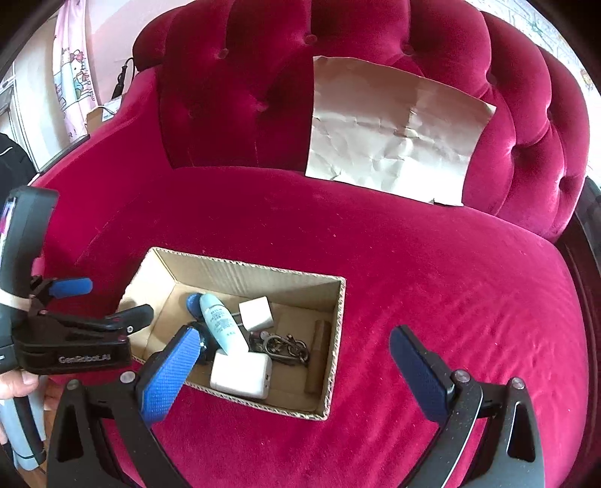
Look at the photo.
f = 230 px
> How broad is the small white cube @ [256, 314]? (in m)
I'd say 0.031 metres.
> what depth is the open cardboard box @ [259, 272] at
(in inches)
Roughly 8.4 inches from the viewpoint.
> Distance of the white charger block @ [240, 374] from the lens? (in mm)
Estimated at 184 millimetres.
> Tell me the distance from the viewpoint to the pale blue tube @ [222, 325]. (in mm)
I'd estimate 198 millimetres.
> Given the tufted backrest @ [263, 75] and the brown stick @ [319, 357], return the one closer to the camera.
The brown stick is closer to the camera.
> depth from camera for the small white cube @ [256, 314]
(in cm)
Somewhere near 22.3 centimetres.
